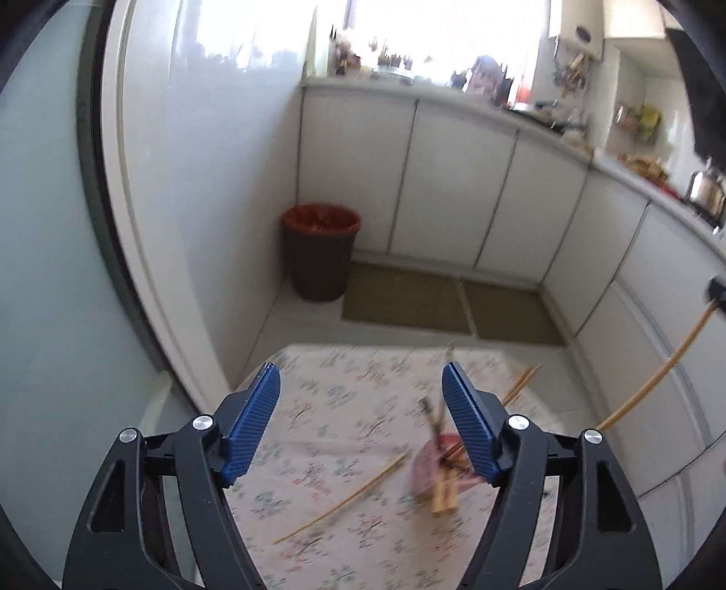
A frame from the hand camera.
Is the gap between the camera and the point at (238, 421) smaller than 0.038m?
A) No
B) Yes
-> A
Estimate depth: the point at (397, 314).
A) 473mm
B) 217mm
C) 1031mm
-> C
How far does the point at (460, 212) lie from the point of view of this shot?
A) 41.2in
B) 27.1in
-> A
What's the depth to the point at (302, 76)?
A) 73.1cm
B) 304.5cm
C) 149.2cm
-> A
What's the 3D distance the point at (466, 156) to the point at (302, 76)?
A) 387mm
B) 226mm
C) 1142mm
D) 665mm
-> D
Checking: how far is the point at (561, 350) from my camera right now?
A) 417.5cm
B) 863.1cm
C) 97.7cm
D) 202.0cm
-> C
